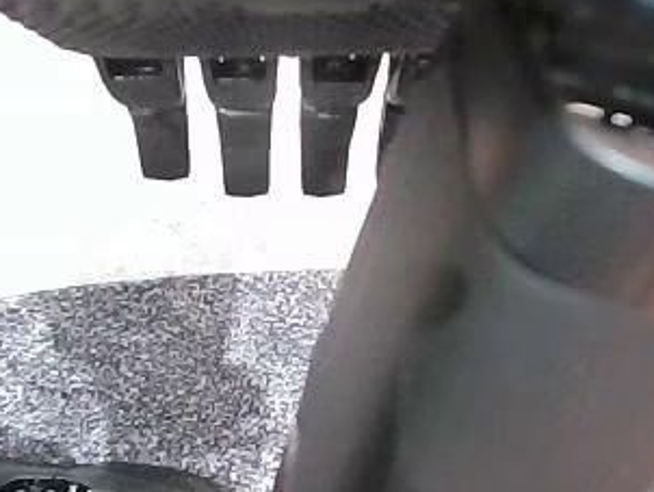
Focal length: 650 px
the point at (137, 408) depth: 18.6 in
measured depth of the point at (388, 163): 2.6 in
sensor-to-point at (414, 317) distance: 2.2 in
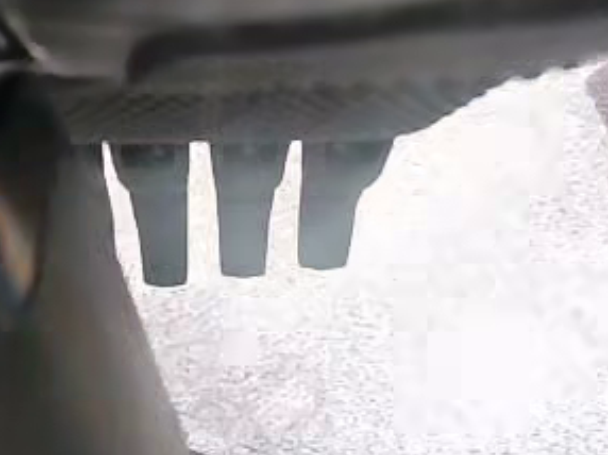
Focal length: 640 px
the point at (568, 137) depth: 32.8 in
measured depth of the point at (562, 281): 29.0 in
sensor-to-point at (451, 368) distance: 26.2 in
